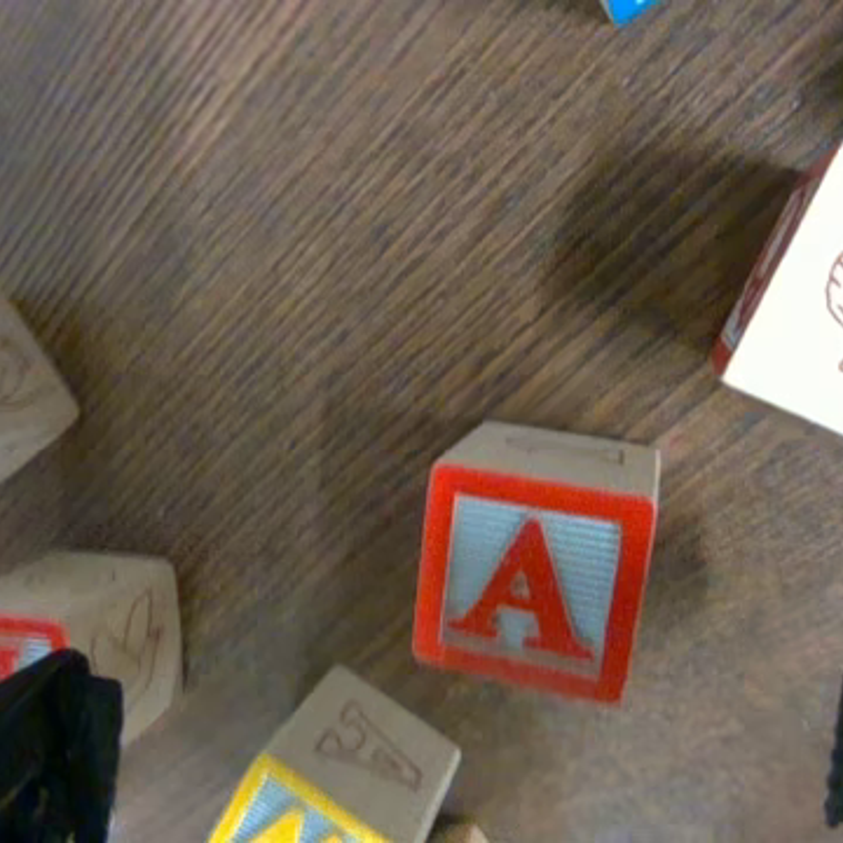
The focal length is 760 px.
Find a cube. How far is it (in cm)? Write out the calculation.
Pixel: (542, 511)
Opposite edges: (425, 543), (645, 576)
Apparent span = sqrt((645 - 425)^2 + (576 - 543)^2) = 222 px
True span: about 2.9 cm
Distance from the camera = focal length * true span / apparent span = 760 * 2.9 / 222 = 9.9 cm
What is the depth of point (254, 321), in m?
0.145
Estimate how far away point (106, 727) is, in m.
0.078
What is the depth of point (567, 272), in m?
0.125
